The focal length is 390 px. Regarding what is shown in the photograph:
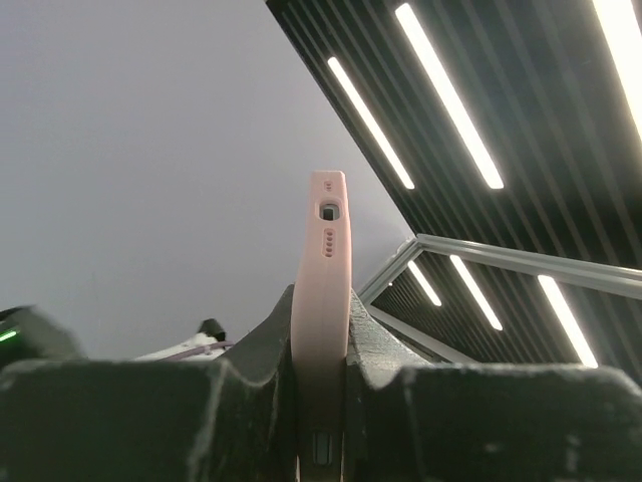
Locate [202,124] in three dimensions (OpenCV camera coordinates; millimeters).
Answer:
(-251, -245, 799)

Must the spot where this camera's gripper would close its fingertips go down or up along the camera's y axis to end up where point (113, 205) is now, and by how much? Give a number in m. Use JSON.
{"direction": "up", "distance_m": 0.093}

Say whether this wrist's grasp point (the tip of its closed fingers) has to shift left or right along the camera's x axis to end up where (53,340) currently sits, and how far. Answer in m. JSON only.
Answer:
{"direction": "left", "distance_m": 0.198}

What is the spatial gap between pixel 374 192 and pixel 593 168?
1426 mm

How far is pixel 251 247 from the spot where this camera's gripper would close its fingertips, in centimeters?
74.5

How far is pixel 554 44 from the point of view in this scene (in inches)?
62.18

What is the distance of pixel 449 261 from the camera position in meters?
3.673

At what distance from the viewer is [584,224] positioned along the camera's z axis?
2.079 meters

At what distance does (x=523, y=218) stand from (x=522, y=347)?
1.743 meters

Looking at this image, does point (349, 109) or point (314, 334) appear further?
point (349, 109)

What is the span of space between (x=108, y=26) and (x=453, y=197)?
2533mm

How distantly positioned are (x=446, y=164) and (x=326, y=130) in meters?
1.963

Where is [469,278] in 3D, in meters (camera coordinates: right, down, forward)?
(1.313, 0.313, 3.529)

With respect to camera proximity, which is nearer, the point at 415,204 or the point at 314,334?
the point at 314,334

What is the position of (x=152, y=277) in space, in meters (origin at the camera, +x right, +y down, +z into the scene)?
(-0.353, 0.069, 0.803)

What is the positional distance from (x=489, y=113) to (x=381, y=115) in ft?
3.178

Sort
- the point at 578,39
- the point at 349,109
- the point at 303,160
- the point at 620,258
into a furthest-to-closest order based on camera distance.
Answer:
the point at 349,109 > the point at 620,258 > the point at 578,39 > the point at 303,160

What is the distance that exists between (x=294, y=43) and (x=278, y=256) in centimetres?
273.4

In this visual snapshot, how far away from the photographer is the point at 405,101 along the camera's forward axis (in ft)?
8.437

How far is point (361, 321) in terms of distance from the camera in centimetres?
10.8

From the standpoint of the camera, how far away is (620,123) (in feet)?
5.229

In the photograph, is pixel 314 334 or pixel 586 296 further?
pixel 586 296

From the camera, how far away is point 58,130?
0.704m

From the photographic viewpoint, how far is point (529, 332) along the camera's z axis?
131.48 inches

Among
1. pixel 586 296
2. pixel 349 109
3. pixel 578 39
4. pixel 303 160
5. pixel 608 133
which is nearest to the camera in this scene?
pixel 303 160

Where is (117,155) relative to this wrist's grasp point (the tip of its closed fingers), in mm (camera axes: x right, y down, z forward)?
(-395, -188, 597)

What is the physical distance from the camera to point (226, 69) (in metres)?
0.804
